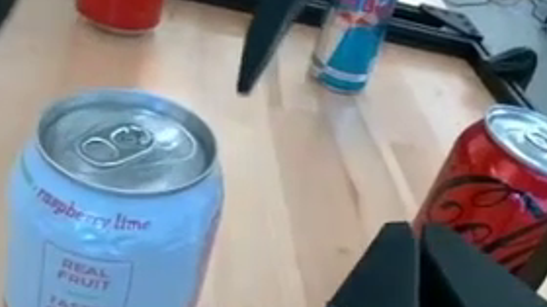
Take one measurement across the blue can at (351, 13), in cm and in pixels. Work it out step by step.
True size: about 4.3 cm
Edge pixels: (333, 6), (384, 26)
Apparent size = sqrt((384 - 333)^2 + (26 - 6)^2) = 55 px
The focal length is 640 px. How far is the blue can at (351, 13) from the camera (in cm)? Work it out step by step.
Depth = focal length * true size / apparent size = 640 * 4.3 / 55 = 50.0 cm
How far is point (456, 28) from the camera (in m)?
0.70
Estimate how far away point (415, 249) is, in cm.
9.3
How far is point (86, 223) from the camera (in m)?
0.17
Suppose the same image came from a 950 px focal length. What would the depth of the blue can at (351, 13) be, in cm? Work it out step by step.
Depth = focal length * true size / apparent size = 950 * 4.3 / 55 = 74.3 cm
